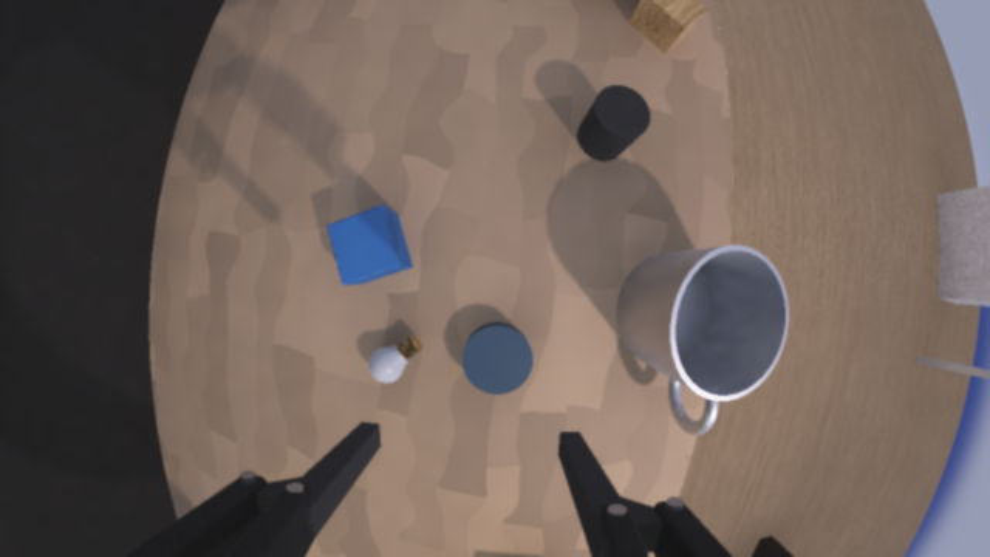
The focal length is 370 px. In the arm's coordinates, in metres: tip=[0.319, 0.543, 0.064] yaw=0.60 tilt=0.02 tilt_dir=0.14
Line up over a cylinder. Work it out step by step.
Cylinder: pixel (497, 358)
Going straight down, the gripper lands at: (479, 363)
Offset right in the picture ≈ 0.013 m
Offset up in the picture ≈ 0.005 m
Picture right, in the arm's axes = (cos(yaw), sin(yaw)) = (cos(0.60), sin(0.60)) = (0.825, 0.565)
Picture up, in the arm's axes = (-sin(yaw), cos(yaw)) = (-0.565, 0.825)
Move = offset right * picture right + offset up * picture up = 0.013 * (0.825, 0.565) + 0.005 * (-0.565, 0.825) = (0.008, 0.011) m
Target = tip + move = (0.319, 0.543) + (0.008, 0.011) = (0.327, 0.554) m
Distance to move = sqrt(0.008^2 + 0.011^2) = 0.014 m
Lined up already (within 0.02 m)? 0.014 < 0.02, so yes
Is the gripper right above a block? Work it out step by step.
Block: pixel (368, 246)
Going straight down, the gripper lands at: (479, 363)
Offset right in the picture ≈ -0.073 m
Offset up in the picture ≈ 0.078 m
Picture right, in the arm's axes = (cos(yaw), sin(yaw)) = (cos(0.60), sin(0.60)) = (0.825, 0.565)
Picture up, in the arm's axes = (-sin(yaw), cos(yaw)) = (-0.565, 0.825)
Move = offset right * picture right + offset up * picture up = -0.073 * (0.825, 0.565) + 0.078 * (-0.565, 0.825) = (-0.104, 0.023) m
Target = tip + move = (0.319, 0.543) + (-0.104, 0.023) = (0.215, 0.566) m
Distance to move = sqrt((-0.104)^2 + 0.023^2) = 0.107 m
Lined up (within 0.02 m)? 0.107 >= 0.02, so no
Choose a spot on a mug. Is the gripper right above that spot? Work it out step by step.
Mug: pixel (710, 324)
Going straight down, the gripper lands at: (479, 363)
Offset right in the picture ≈ 0.189 m
Offset up in the picture ≈ 0.025 m
Picture right, in the arm's axes = (cos(yaw), sin(yaw)) = (cos(0.60), sin(0.60)) = (0.825, 0.565)
Picture up, in the arm's axes = (-sin(yaw), cos(yaw)) = (-0.565, 0.825)
Move = offset right * picture right + offset up * picture up = 0.189 * (0.825, 0.565) + 0.025 * (-0.565, 0.825) = (0.142, 0.127) m
Target = tip + move = (0.319, 0.543) + (0.142, 0.127) = (0.461, 0.670) m
Distance to move = sqrt(0.142^2 + 0.127^2) = 0.191 m
Lined up (within 0.02 m)? 0.191 >= 0.02, so no
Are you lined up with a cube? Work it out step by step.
Cube: pixel (665, 20)
Going straight down, the gripper lands at: (479, 363)
Offset right in the picture ≈ 0.147 m
Offset up in the picture ≈ 0.279 m
Picture right, in the arm's axes = (cos(yaw), sin(yaw)) = (cos(0.60), sin(0.60)) = (0.825, 0.565)
Picture up, in the arm's axes = (-sin(yaw), cos(yaw)) = (-0.565, 0.825)
Move = offset right * picture right + offset up * picture up = 0.147 * (0.825, 0.565) + 0.279 * (-0.565, 0.825) = (-0.036, 0.313) m
Target = tip + move = (0.319, 0.543) + (-0.036, 0.313) = (0.283, 0.856) m
Distance to move = sqrt((-0.036)^2 + 0.313^2) = 0.315 m
Lined up (within 0.02 m)? 0.315 >= 0.02, so no
